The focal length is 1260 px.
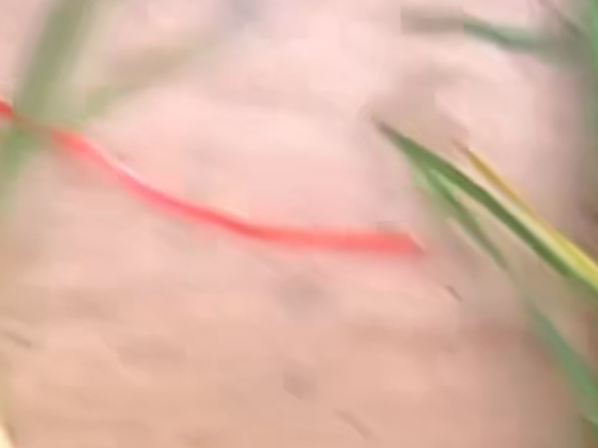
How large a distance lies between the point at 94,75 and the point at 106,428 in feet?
0.454

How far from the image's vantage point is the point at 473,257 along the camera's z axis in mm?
421

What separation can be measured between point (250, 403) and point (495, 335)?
0.267 ft

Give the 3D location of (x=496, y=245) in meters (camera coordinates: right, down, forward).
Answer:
(0.067, 0.007, 0.421)

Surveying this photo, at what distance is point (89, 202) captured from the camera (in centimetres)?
44.4

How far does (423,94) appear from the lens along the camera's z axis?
1.500 feet

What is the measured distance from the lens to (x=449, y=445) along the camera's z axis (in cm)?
39.3

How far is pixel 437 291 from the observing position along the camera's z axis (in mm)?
418

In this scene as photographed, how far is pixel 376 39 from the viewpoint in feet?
1.571

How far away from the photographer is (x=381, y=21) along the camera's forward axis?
0.484 m

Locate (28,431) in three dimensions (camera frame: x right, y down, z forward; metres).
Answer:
(-0.084, 0.065, 0.405)

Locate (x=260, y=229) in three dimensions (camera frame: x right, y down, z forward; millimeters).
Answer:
(-13, 2, 438)

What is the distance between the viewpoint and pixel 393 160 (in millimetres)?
448

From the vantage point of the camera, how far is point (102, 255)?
43.3cm
